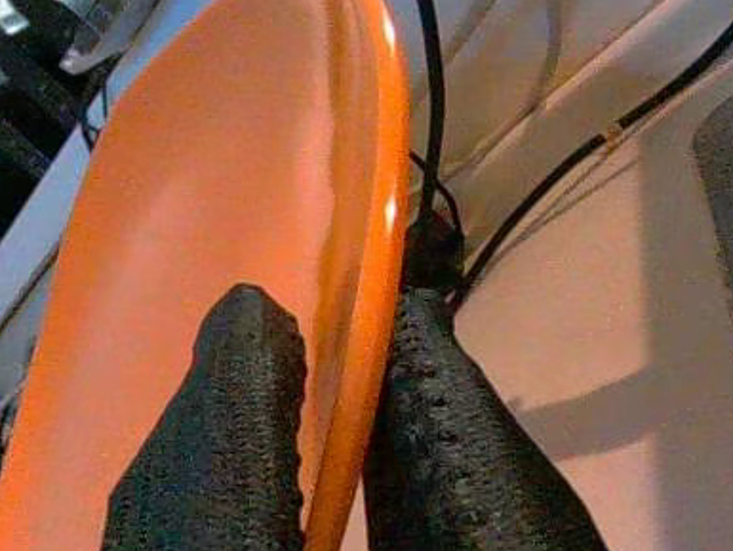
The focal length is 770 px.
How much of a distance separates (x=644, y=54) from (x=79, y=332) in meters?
0.308

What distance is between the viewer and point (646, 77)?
1.310 feet

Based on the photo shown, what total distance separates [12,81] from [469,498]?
60.3cm

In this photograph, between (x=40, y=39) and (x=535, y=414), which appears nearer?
(x=535, y=414)

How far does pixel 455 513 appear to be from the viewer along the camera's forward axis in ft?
0.215

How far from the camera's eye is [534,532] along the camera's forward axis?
0.212 feet

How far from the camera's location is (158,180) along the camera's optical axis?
0.695ft

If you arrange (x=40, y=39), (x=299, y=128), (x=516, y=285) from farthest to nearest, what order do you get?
(x=40, y=39) > (x=516, y=285) > (x=299, y=128)

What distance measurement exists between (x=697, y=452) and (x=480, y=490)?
17.1cm

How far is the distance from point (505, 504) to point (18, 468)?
207 mm

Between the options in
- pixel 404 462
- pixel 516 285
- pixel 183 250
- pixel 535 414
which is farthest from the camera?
pixel 516 285

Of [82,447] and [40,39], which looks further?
[40,39]

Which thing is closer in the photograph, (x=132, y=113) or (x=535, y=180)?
(x=132, y=113)

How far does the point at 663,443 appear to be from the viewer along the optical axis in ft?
0.749

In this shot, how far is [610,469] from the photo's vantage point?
0.235 metres

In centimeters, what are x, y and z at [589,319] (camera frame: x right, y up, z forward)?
(8.5, -1.7, 30.9)

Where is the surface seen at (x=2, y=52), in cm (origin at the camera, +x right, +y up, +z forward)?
(-27.8, 17.1, 55.2)

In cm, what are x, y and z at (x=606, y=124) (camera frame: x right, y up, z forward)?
(12.3, 7.8, 41.2)

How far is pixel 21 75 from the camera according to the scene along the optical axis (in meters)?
0.560

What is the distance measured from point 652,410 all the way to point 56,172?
1.415 feet

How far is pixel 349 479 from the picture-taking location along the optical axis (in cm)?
7.6

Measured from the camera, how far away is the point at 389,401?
3.04 inches
